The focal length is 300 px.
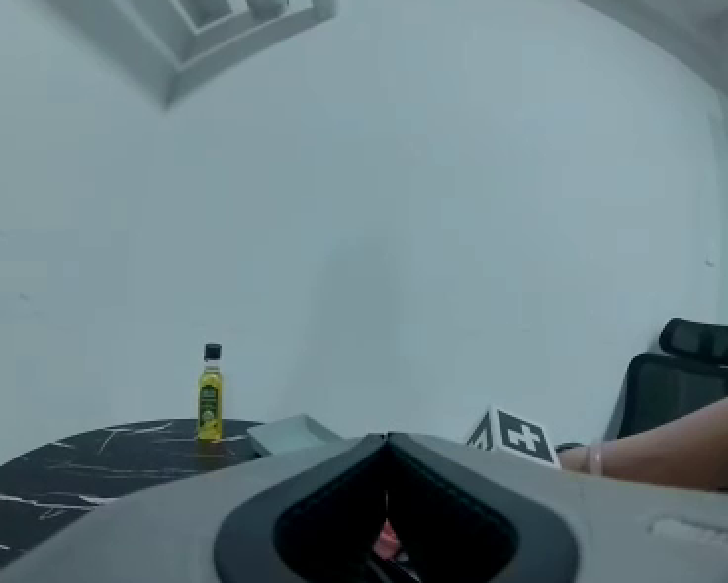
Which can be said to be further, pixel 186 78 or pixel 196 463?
pixel 186 78

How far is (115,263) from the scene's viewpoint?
2.665ft

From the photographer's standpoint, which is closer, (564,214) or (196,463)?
(196,463)

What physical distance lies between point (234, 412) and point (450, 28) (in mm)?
1533

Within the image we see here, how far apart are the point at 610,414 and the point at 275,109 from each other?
5.331 feet

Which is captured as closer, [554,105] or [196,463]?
[196,463]

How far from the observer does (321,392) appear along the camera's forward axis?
0.891 metres

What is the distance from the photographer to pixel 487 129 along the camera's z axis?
2.825 ft

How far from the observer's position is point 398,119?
86.5cm

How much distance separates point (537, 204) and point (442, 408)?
73.2 centimetres

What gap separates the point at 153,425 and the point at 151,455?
119mm

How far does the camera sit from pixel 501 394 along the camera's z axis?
88.4 cm

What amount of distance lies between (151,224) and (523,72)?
140.6cm

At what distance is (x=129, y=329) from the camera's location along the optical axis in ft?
2.922

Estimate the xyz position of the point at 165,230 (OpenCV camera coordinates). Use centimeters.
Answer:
(-65.4, -19.9, 88.9)

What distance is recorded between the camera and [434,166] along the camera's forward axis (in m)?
0.867

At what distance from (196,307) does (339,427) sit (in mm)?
585

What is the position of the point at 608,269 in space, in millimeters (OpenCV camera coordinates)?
(864, -77, 866)

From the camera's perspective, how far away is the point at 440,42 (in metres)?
0.857

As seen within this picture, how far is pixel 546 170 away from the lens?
86.1 centimetres

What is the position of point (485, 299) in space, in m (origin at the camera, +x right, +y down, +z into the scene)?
(0.374, 0.025, 0.875)
